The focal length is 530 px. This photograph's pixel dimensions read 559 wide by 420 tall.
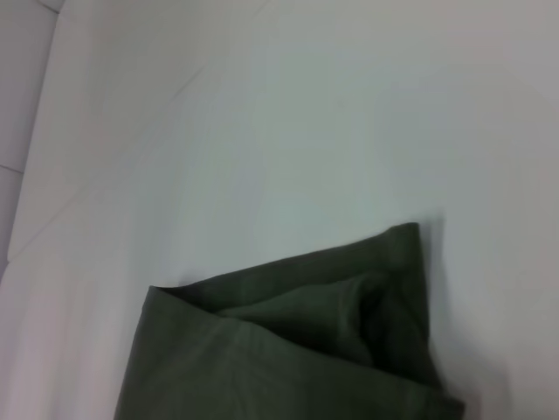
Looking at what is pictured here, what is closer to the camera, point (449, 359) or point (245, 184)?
point (449, 359)

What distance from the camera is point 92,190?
649mm

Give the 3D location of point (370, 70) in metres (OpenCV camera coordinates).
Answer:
(0.050, -0.082, 0.307)

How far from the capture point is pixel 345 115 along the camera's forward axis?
1.025 ft

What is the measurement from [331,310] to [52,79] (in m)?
0.95

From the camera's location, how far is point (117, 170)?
59.7 centimetres

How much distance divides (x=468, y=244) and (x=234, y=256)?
0.17 metres

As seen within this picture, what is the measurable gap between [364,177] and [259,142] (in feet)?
0.38

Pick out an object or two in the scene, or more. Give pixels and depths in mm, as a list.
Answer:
- shirt [307,351]: 263 mm

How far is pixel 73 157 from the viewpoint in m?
0.76

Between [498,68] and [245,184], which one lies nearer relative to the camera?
[498,68]

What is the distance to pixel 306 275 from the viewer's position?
0.29m

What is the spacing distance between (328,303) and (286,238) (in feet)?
0.21

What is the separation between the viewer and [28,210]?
88.7cm

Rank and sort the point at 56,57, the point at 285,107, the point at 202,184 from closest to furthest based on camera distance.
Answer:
the point at 285,107 → the point at 202,184 → the point at 56,57

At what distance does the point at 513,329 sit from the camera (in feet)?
0.67

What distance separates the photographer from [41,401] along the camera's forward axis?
574mm

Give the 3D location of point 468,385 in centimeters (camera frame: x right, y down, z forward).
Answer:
(7.2, 6.7, 20.9)
